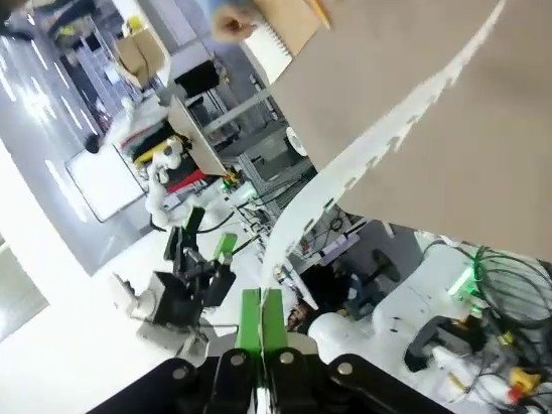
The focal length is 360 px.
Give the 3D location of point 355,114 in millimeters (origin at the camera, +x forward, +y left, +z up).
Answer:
(575, -129, 151)

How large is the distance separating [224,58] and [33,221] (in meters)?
2.95

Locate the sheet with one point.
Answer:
(390, 126)

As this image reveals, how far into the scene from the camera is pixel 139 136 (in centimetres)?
427.2

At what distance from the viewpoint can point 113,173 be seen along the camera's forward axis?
4.41 m

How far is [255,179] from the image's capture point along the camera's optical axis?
91.98 inches

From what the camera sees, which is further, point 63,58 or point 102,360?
point 63,58

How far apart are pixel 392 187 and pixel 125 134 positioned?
3.65 metres

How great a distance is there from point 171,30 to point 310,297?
197.1 centimetres

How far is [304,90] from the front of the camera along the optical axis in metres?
0.67

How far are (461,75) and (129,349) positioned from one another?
4412 millimetres

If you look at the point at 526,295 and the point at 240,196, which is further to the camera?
the point at 240,196

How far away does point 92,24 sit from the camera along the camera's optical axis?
222.81 inches

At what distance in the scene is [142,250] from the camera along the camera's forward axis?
4562 millimetres

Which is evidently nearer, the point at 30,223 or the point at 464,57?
the point at 464,57

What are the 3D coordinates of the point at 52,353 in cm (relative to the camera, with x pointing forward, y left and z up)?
(355.0, 266.0, -174.3)

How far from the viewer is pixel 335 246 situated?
9.785 ft

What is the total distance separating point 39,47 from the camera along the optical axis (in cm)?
549.8
